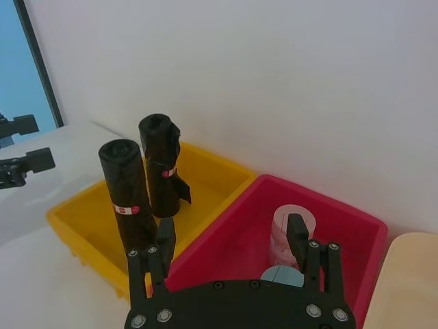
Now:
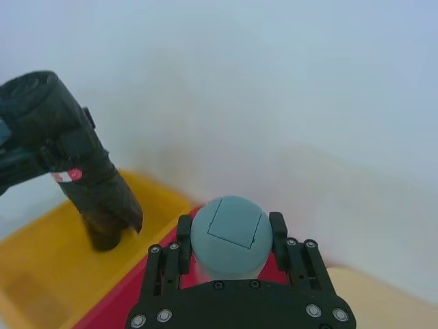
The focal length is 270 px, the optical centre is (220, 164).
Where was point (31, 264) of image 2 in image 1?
[95, 225]
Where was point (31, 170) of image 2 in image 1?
moved
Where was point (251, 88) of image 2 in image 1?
[347, 41]
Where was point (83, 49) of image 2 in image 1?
[154, 16]
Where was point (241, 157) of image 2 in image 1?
[321, 119]
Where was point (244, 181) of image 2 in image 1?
[321, 145]
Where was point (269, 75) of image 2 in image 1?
[372, 24]
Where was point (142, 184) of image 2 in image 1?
[201, 154]
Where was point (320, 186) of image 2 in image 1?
[414, 143]
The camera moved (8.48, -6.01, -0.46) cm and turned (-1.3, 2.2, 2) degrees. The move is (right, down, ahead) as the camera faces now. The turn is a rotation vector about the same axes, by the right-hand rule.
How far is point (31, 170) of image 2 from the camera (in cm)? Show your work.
Same point in image 1: it moved, so can't triangulate
Depth by eye ≈ 18.5 cm
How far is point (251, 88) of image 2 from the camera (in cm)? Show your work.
Same point in image 1: (347, 41)
Lens distortion: small
Corrected for the turn = (347, 41) rotated by (1.3, -2.2, -2) degrees = (331, 32)
Shift in x = 331 - 251 = 80 px
Pixels from centre = 331 - 220 = 111 px
Depth = (focal length · move right - pixels from centre · move ahead) / shift = (270 · 8.48 - 111 · (-0.46)) / 80 = (2289.6 - (-51.06)) / 80 = 2340.66 / 80 = 29.3 cm
